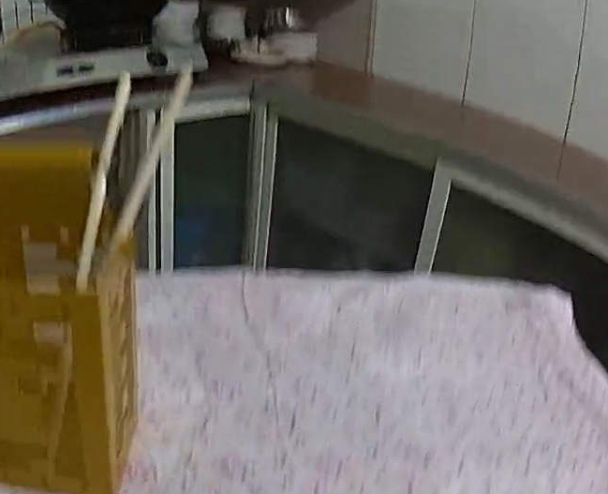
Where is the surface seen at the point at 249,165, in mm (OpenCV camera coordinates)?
(-133, -211, 1485)

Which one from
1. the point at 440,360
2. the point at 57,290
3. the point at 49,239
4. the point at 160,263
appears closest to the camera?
the point at 57,290

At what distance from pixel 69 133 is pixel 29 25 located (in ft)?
1.88

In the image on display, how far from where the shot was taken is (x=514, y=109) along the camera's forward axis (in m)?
1.55

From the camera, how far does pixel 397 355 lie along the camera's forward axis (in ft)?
1.39

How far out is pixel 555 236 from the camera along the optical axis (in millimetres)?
1014

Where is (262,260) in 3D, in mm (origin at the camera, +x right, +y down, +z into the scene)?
(-113, 36, 1585)

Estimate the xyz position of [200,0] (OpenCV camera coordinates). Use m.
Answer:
(-0.264, -0.765, 1.643)

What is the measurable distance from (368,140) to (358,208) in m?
0.18

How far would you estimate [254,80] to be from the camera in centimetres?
143.6

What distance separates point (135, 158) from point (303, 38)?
853 millimetres

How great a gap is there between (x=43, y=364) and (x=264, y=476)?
0.461 feet

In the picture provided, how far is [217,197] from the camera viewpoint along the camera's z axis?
1461 millimetres

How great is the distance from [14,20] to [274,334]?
4.719ft

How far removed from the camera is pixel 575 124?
4.726 ft

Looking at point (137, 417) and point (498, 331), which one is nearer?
point (137, 417)

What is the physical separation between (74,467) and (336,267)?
120.6 centimetres

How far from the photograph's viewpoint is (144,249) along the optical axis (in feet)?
4.40

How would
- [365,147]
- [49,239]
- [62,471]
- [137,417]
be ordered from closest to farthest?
[62,471] → [49,239] → [137,417] → [365,147]

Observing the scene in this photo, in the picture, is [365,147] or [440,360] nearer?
[440,360]

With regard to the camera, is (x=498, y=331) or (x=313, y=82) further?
(x=313, y=82)

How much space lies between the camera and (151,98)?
118.8cm

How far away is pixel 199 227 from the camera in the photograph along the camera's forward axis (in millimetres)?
1453
